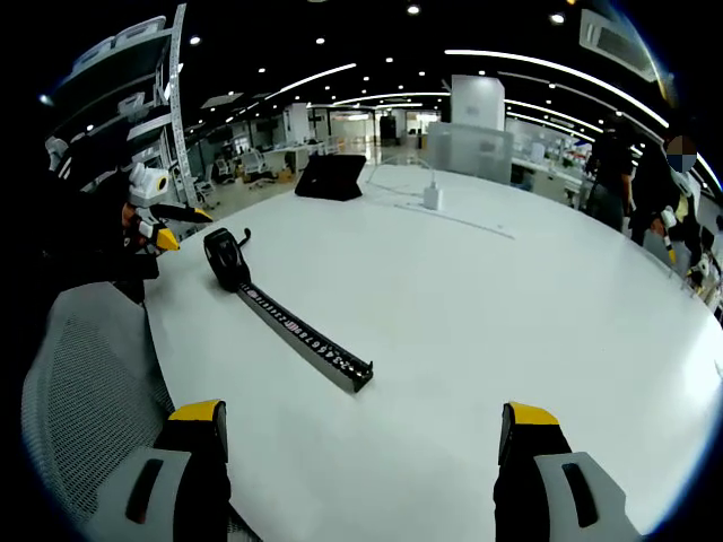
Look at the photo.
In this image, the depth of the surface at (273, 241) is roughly 42.4 cm.
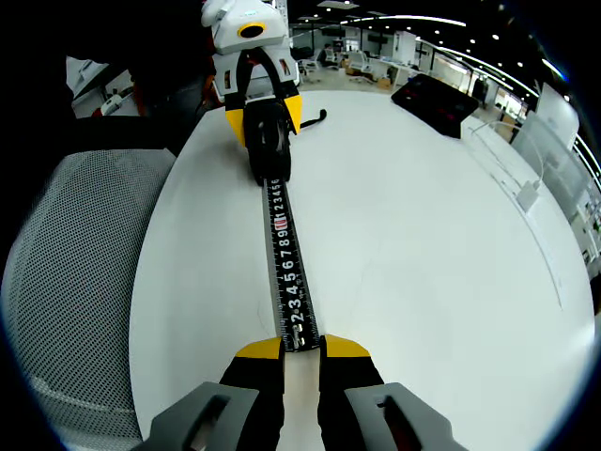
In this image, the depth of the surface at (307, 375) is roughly 10.8 cm.
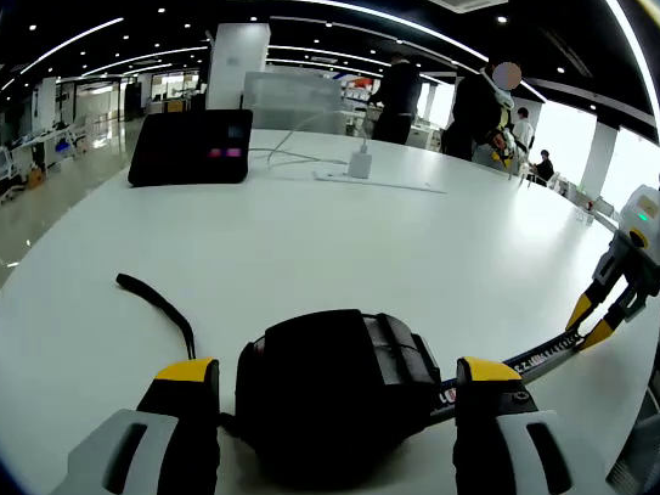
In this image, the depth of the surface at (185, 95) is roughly 417.8 cm.
